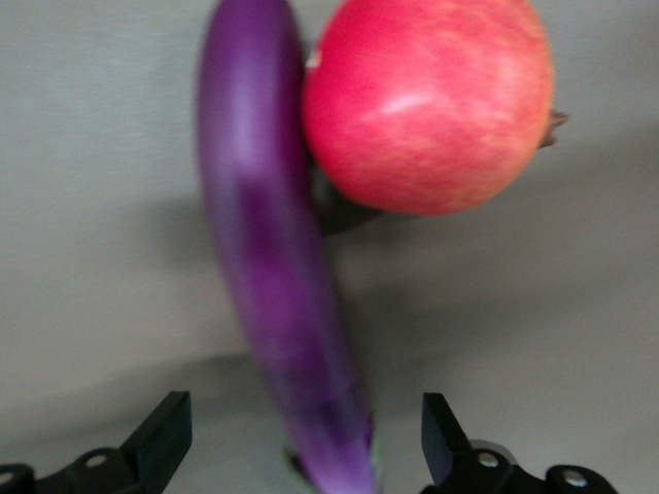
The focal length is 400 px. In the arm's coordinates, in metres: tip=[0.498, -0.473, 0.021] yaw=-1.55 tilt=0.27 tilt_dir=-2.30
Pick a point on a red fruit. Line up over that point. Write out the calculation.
Red fruit: at (426, 98)
Going straight down, the gripper lands at: (307, 402)
Offset right in the image ~ 0.031 m
Offset up in the image ~ 0.114 m
Image right, in the arm's axes = (cos(yaw), sin(yaw)) = (cos(-1.55), sin(-1.55)) = (0.021, -1.000)
Image up, in the arm's axes = (-sin(yaw), cos(yaw)) = (1.000, 0.021)
Move = offset right * image right + offset up * image up = 0.031 * (0.021, -1.000) + 0.114 * (1.000, 0.021) = (0.115, -0.029) m
Goal = tip + move = (0.498, -0.473) + (0.115, -0.029) = (0.613, -0.502) m
Length of the move = sqrt(0.115**2 + (-0.029)**2) = 0.119 m
Already lined up (within 0.02 m)? 0.119 >= 0.02, so no
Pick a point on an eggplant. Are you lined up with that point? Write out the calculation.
Eggplant: at (254, 169)
Going straight down, the gripper lands at: (307, 402)
Offset right in the image ~ -0.015 m
Offset up in the image ~ 0.095 m
Image right, in the arm's axes = (cos(yaw), sin(yaw)) = (cos(-1.55), sin(-1.55)) = (0.021, -1.000)
Image up, in the arm's axes = (-sin(yaw), cos(yaw)) = (1.000, 0.021)
Move = offset right * image right + offset up * image up = -0.015 * (0.021, -1.000) + 0.095 * (1.000, 0.021) = (0.095, 0.017) m
Goal = tip + move = (0.498, -0.473) + (0.095, 0.017) = (0.593, -0.456) m
Length of the move = sqrt(0.095**2 + 0.017**2) = 0.097 m
Lined up (within 0.02 m)? 0.097 >= 0.02, so no
